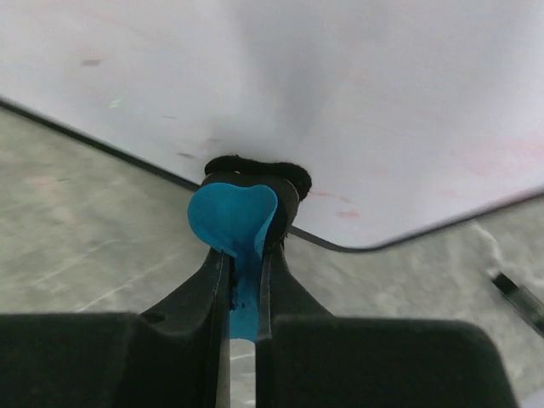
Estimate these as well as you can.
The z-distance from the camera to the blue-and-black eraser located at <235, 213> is 11.9 centimetres.
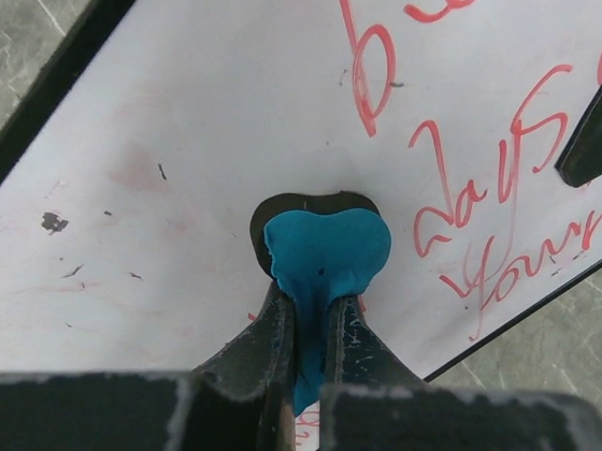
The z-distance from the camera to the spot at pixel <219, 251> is 13.7 centimetres.
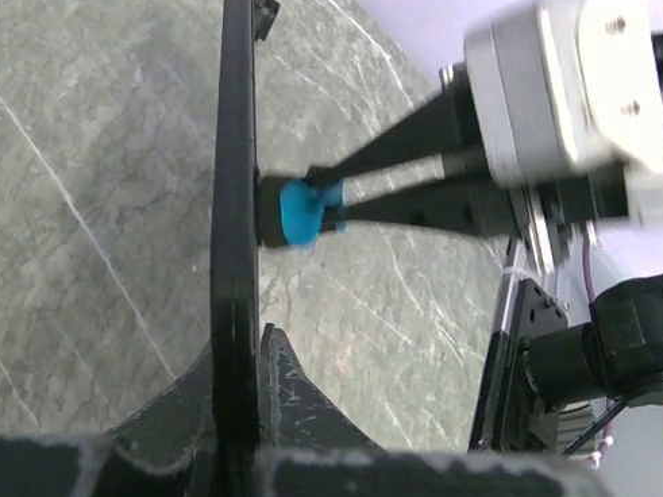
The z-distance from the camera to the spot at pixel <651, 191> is 15.0 centimetres.
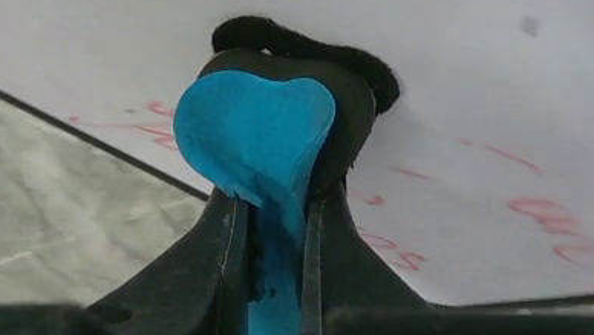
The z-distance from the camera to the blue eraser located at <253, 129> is 12.0 centimetres.
